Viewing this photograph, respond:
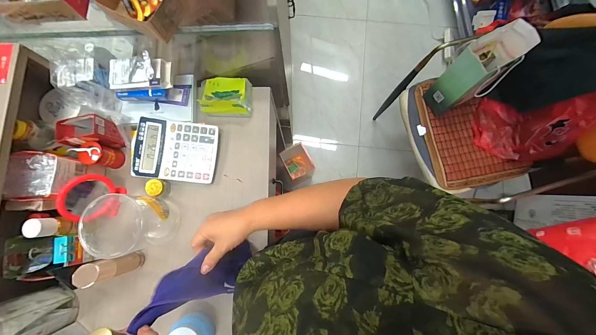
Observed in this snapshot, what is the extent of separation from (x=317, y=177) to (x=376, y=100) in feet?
1.92

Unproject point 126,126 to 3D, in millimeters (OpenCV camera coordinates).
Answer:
(-407, -97, 602)

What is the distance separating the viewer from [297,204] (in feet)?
1.32

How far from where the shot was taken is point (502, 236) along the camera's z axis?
187 mm

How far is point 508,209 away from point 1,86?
1.83 m

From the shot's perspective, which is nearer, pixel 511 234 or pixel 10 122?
pixel 511 234

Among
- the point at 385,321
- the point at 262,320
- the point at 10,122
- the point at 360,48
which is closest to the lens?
the point at 385,321

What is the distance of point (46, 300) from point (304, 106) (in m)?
1.35

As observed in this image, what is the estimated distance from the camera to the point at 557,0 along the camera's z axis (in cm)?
101.9

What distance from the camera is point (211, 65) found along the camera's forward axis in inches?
26.72

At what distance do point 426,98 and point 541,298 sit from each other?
101.1 cm

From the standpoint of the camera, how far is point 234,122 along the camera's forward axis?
0.63 m

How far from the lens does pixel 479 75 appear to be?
753 mm

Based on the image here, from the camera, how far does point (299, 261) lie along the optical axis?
296 millimetres

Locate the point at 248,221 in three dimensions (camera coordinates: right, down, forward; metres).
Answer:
(-0.080, 0.088, 0.413)

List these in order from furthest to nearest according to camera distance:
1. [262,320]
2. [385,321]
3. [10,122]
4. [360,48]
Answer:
[360,48]
[10,122]
[262,320]
[385,321]

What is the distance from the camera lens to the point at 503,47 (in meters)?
0.84

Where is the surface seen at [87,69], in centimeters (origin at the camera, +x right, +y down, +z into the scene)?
(-45.3, -21.1, 54.6)

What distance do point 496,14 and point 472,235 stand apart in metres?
1.77

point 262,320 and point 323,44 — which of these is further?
point 323,44

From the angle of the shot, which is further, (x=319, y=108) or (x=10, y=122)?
(x=319, y=108)

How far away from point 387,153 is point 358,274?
4.291 feet

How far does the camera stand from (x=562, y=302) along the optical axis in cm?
14.1
